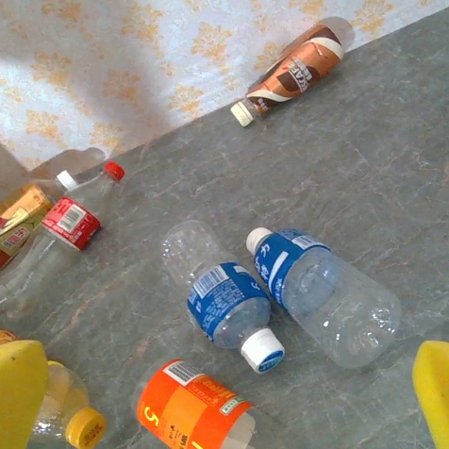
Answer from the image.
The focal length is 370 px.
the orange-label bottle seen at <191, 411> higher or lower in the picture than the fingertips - lower
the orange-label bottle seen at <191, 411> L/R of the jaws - left
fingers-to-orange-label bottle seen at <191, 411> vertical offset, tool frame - down by 0.17 meters
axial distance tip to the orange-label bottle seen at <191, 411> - 0.11 meters
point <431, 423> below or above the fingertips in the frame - below
